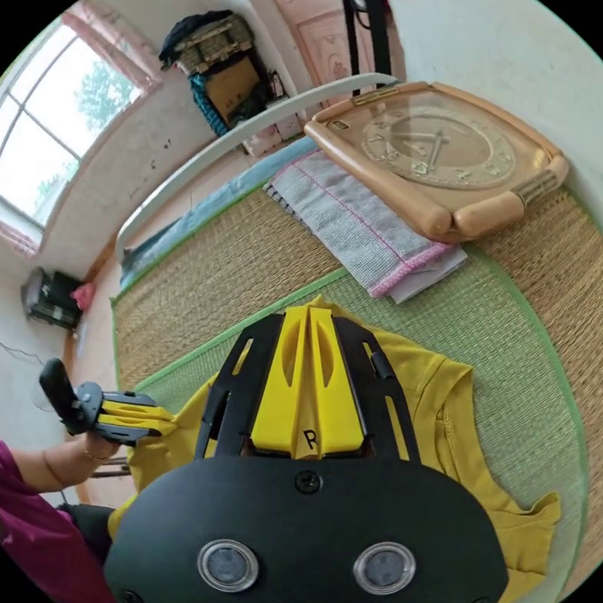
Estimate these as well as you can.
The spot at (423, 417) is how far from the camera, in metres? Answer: 0.175 m
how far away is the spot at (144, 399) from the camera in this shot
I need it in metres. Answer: 0.269 m
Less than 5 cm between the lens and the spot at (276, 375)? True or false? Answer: false
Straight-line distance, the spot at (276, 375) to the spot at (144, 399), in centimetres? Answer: 33.3 cm
